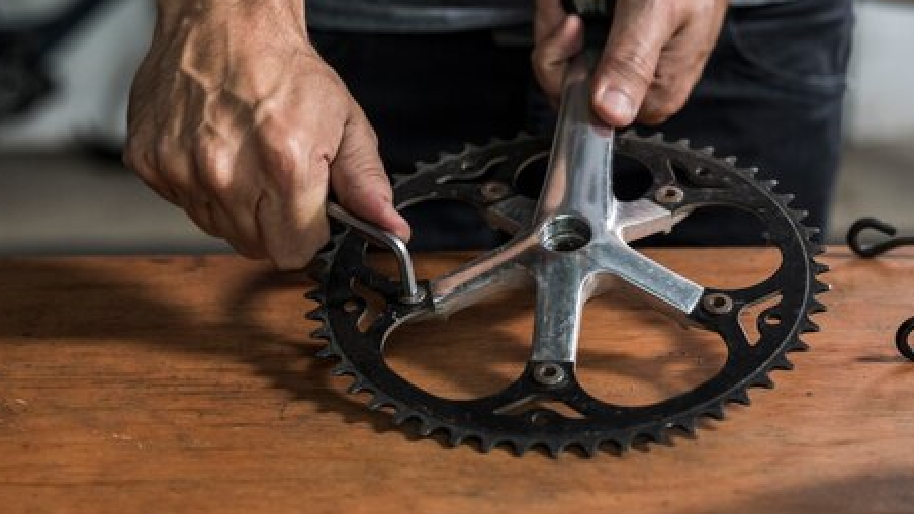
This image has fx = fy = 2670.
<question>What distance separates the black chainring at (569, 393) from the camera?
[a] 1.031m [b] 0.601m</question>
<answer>a</answer>
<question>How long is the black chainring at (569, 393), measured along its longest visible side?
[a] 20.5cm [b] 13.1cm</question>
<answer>a</answer>
